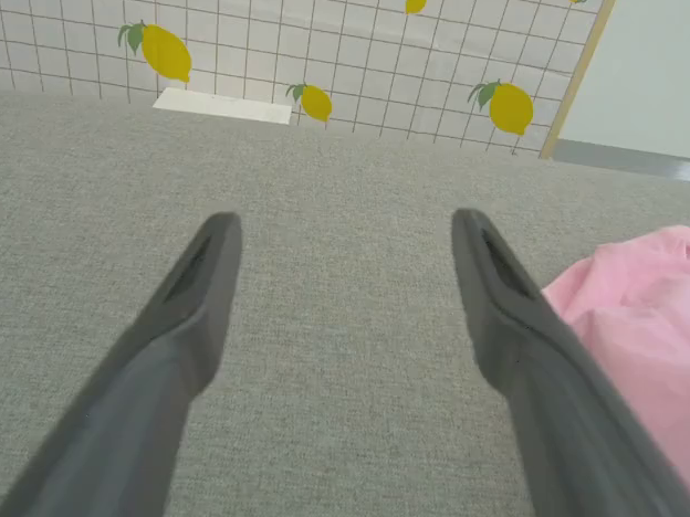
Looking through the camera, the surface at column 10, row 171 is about 29.5 centimeters away.
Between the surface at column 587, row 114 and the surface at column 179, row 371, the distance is 120.3 centimeters.
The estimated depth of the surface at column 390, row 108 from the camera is 90.4 centimeters.
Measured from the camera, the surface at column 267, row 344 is 23.2 centimeters away.
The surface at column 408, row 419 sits 21.8 centimeters from the camera.
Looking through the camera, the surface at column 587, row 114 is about 111.0 centimeters away.
